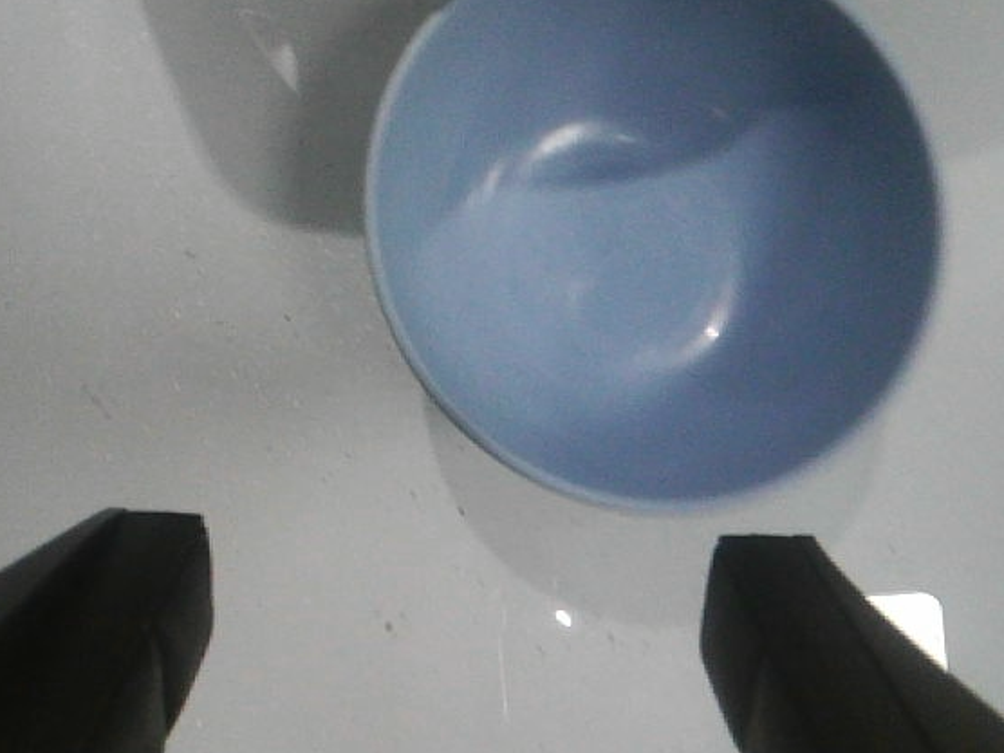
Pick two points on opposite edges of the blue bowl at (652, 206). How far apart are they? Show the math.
Actual size: about 13.3 cm
Opposite edges: (371, 248), (936, 248)
Size in the image = 936 - 371 = 565 px
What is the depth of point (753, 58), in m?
0.23
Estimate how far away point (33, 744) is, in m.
0.07
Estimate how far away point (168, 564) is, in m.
0.10
